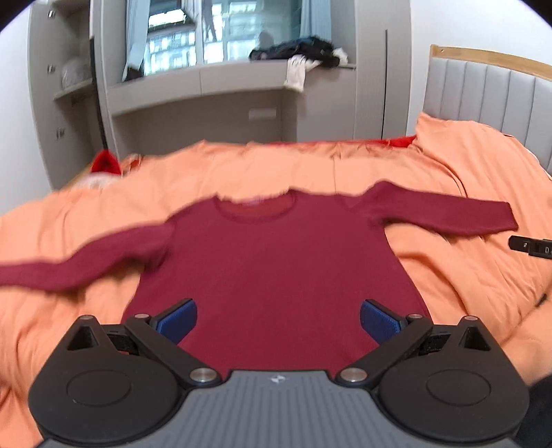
[request] What depth does the camera see the point at x=354, y=193 at?
A) 56.1 cm
B) 158.0 cm
C) 94.1 cm
[reply] A
[request] How far is the point at x=249, y=260 from the orange bed cover at x=448, y=275?
A) 20.2 cm
B) 30.3 cm
C) 45.5 cm
D) 13.4 cm
[reply] B
[request] What's the range from the camera to the orange bed cover at x=448, y=275?
A) 18.2 cm
B) 31.8 cm
C) 55.8 cm
D) 10.4 cm
[reply] B
[request] How far does the point at x=168, y=107 sit from the point at x=415, y=202?
A) 437.3 cm
B) 307.9 cm
C) 621.1 cm
D) 216.8 cm
[reply] D
